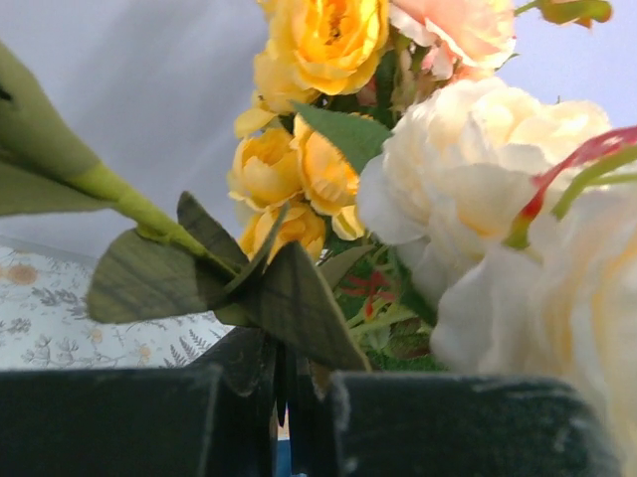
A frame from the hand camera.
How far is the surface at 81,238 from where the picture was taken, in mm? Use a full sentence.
The distance from the camera to the surface at 81,238 is 507 millimeters.

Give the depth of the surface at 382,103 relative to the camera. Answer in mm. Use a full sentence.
From the viewpoint of this photo, the surface at 382,103 is 210 millimeters away.

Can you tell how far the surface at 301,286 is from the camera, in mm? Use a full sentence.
From the viewpoint of this photo, the surface at 301,286 is 93 millimeters away.

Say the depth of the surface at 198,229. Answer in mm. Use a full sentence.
Looking through the camera, the surface at 198,229 is about 110 millimeters away.

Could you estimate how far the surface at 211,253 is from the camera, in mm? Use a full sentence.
The camera is separated from the surface at 211,253 by 104 millimeters.

